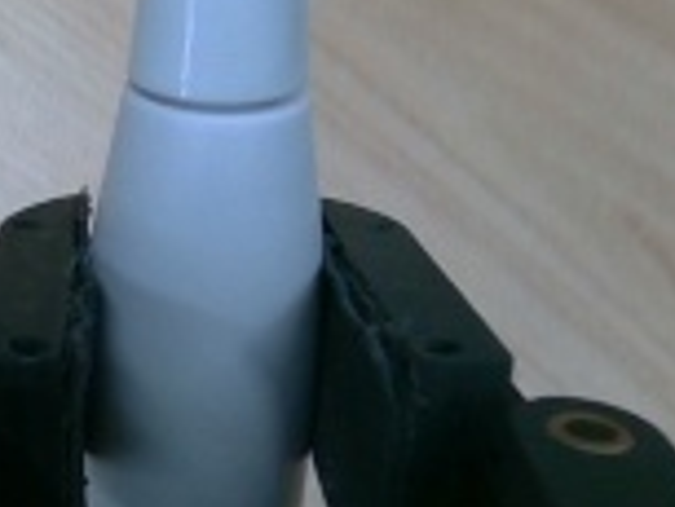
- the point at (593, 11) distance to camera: 226 millimetres
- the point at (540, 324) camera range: 213 millimetres
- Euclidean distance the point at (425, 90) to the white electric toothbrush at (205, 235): 140 millimetres
